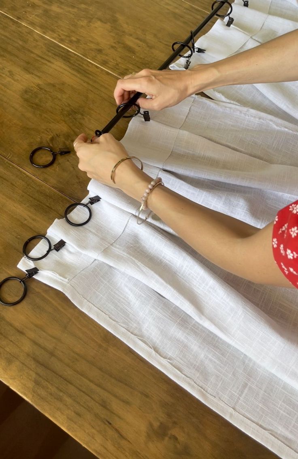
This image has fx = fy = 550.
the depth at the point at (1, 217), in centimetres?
~101cm
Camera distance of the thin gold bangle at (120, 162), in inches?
~36in
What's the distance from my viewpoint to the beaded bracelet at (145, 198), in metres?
~0.90m
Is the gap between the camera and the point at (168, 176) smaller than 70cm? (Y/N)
N
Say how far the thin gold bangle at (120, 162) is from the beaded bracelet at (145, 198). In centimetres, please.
~8cm
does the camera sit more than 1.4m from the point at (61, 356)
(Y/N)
N
